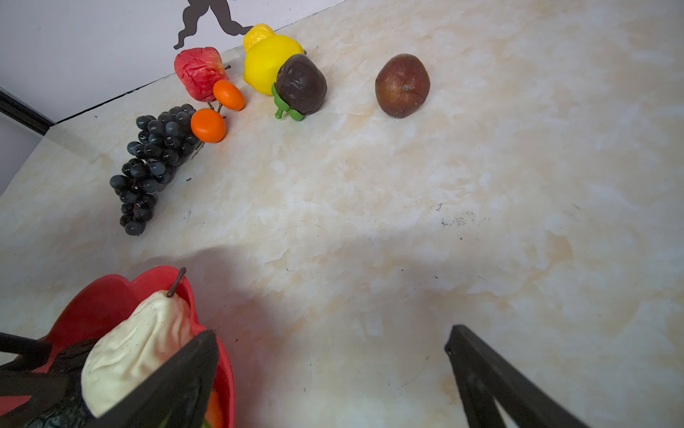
- To separate the dark fruit at [402, 81] from the lemon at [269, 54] by inserting the gripper between them, on which side of the lemon does it enter in the image, left or right?
- right
- Which side edge of the image is the dark fruit at [402, 81] not nearer to than the lemon, left or right?
- left
